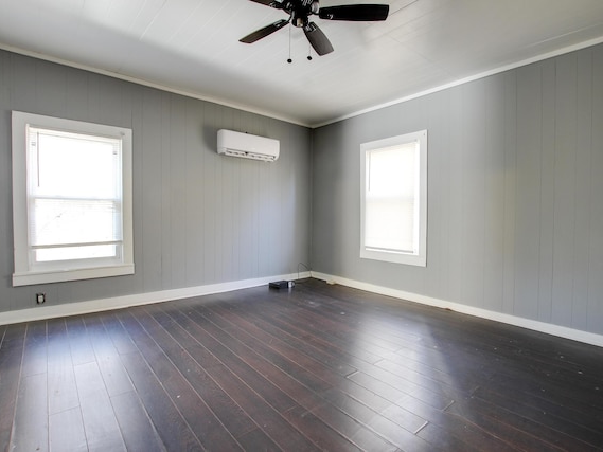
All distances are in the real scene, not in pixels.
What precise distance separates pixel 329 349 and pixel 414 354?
0.71 metres

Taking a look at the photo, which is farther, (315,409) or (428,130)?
(428,130)

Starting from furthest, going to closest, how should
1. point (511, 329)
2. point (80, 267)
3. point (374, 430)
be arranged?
point (80, 267)
point (511, 329)
point (374, 430)

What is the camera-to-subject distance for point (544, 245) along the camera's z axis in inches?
116

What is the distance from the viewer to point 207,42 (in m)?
2.94

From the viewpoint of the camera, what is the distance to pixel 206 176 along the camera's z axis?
4416mm

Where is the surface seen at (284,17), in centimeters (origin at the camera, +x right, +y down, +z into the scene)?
(-13, -171, 254)

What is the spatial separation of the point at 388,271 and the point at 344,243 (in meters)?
0.92

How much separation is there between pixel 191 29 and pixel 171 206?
2.16 m

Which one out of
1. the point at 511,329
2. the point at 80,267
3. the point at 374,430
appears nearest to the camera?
the point at 374,430

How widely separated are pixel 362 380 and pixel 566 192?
2609mm

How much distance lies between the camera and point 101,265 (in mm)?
3693

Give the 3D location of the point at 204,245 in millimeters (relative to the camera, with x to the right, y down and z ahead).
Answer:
(-1363, 269, 4409)

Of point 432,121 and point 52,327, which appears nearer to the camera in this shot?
point 52,327

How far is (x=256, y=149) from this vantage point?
4.65 meters

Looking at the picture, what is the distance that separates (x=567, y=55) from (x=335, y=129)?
307 cm

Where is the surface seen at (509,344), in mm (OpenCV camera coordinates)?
(1861, 1062, 2679)

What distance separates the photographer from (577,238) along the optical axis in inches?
109

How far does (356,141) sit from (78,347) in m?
4.20

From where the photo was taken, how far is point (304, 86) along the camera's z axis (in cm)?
390

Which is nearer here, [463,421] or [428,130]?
[463,421]

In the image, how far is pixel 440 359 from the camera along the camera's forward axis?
2.42 m

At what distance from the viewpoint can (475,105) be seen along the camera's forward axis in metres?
3.45
